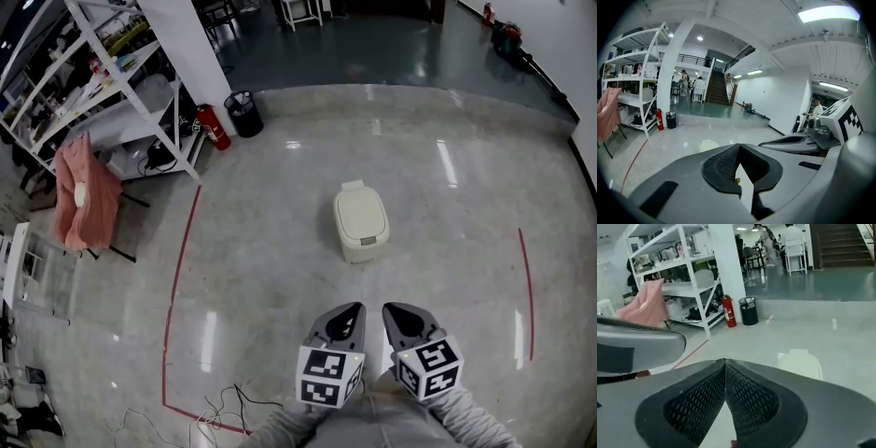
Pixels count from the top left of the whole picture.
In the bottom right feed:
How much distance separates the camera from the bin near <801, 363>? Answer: roughly 0.71 m
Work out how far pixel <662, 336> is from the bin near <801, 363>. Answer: roughly 0.72 m
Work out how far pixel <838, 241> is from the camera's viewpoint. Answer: roughly 2.58 m
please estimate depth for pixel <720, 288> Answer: roughly 2.09 m
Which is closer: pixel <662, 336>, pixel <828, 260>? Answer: pixel <662, 336>
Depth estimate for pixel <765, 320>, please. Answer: roughly 1.91 m
